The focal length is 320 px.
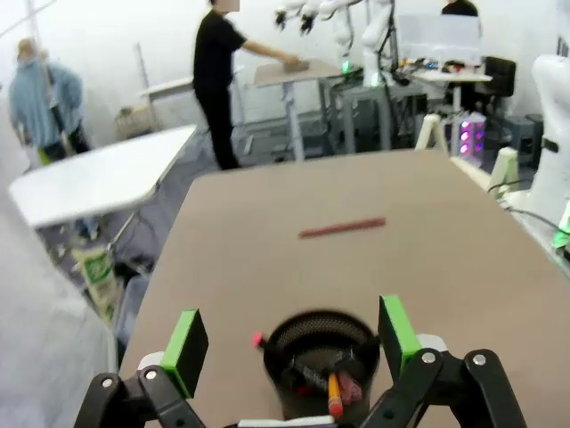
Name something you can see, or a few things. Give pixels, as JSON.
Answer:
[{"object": "pen holder", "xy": [321, 357]}]

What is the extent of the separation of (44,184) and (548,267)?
1.435 m

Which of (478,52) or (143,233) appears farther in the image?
(143,233)

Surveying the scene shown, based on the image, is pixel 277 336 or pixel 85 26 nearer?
pixel 277 336

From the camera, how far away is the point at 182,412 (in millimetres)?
86

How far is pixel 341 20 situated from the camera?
95.06 inches

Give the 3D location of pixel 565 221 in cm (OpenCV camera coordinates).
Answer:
(64.5, 0.1, 55.1)

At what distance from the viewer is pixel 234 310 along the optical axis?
0.389 metres

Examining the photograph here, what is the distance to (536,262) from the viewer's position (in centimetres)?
36.8

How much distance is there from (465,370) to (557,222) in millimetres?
746

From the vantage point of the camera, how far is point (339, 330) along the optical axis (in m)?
0.246

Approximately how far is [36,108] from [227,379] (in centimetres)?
250.9

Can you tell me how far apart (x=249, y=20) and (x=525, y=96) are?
3.291m

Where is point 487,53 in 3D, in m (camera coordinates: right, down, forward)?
(2.421, -2.015, 3.001)

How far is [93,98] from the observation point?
3610mm

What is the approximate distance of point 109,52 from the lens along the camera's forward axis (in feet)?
10.832

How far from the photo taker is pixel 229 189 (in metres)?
0.671

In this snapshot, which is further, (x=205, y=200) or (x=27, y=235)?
(x=205, y=200)
